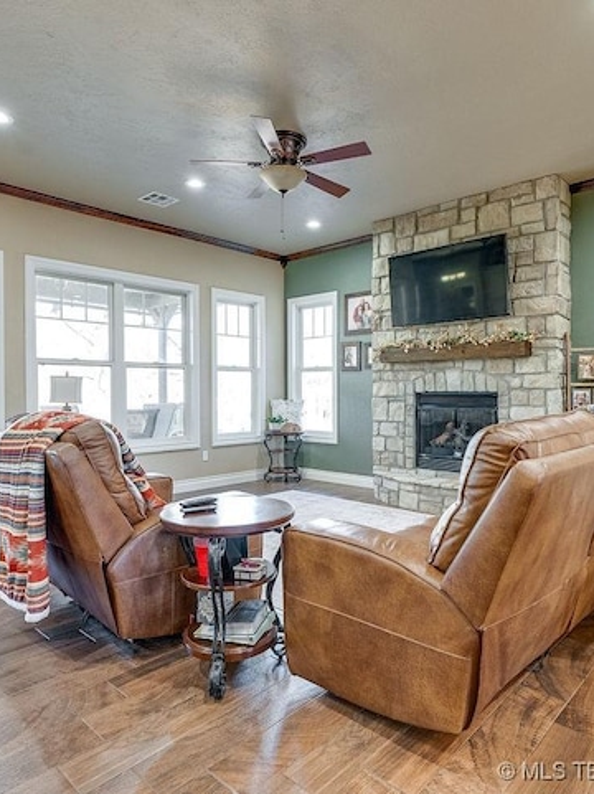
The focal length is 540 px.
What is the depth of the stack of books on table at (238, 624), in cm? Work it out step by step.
Endpoints: (197, 639), (265, 601)
True size ≈ 32.2 cm
Size in pixels = √((265 - 197)² + (639 - 601)²) = 78 px
Distance from the camera = focal length · true size / size in pixels = 540 · 32.2 / 78 = 222.9 cm
